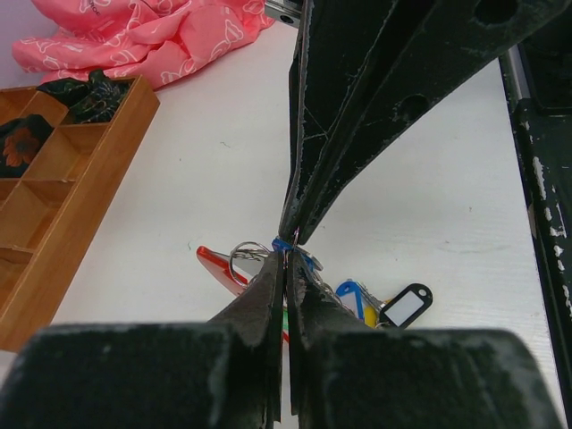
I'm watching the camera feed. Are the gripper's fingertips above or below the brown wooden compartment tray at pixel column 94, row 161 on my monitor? below
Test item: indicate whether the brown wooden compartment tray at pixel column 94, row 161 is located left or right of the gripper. left
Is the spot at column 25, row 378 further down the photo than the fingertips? yes
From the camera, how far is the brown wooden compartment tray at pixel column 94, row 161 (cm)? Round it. 38 cm
